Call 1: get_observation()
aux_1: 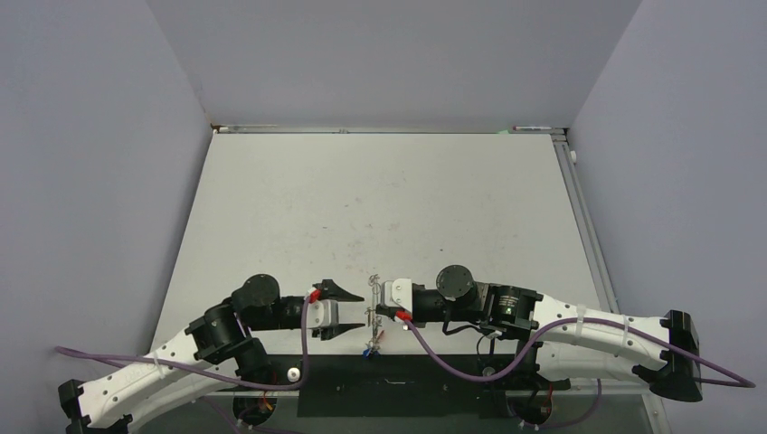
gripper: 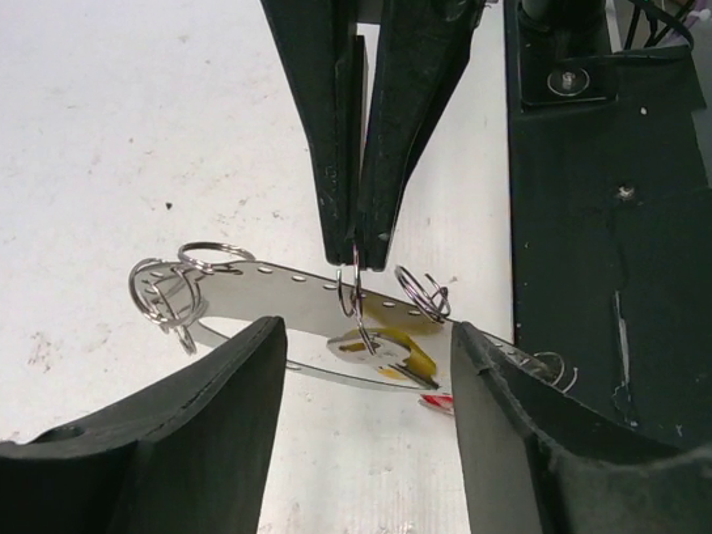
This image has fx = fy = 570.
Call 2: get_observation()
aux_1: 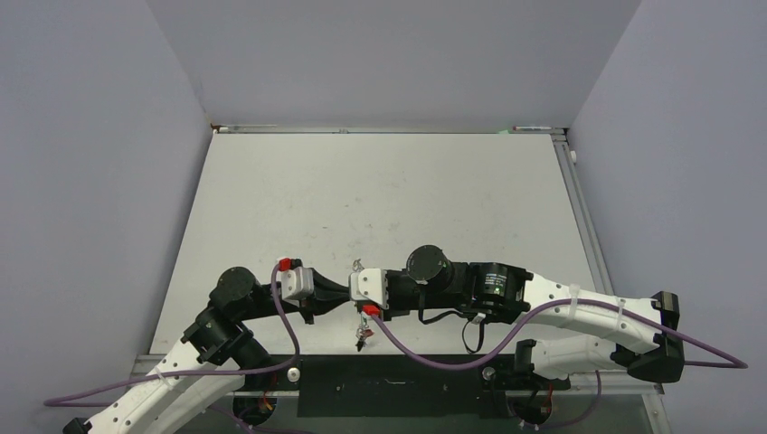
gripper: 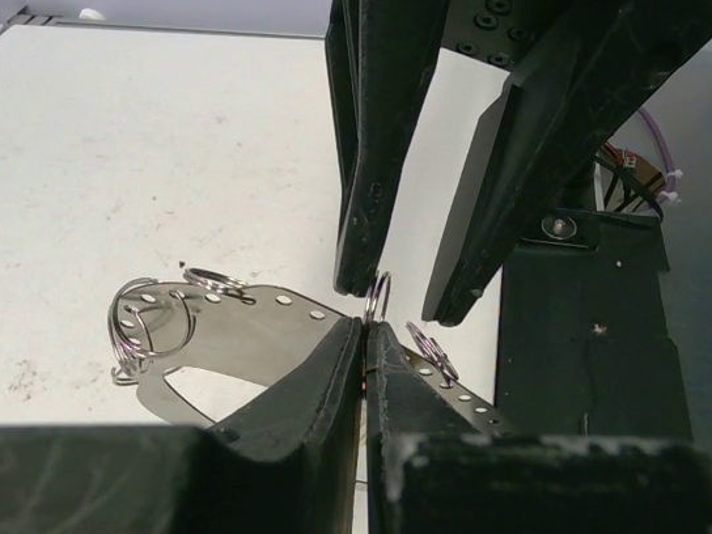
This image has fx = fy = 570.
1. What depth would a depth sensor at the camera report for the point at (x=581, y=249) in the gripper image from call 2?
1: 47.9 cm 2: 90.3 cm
1
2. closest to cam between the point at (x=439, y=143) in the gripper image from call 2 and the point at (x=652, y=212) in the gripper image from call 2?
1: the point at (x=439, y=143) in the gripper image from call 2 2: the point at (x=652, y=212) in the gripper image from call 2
2
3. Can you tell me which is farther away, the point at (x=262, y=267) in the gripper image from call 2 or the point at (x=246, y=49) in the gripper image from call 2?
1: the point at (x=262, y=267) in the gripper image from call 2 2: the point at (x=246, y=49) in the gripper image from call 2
2
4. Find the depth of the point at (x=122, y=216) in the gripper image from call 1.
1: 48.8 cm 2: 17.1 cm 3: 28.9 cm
1
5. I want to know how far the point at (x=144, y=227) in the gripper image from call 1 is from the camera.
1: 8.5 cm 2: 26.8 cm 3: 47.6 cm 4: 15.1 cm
3
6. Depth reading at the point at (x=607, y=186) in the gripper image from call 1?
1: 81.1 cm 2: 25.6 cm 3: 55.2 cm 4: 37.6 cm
4
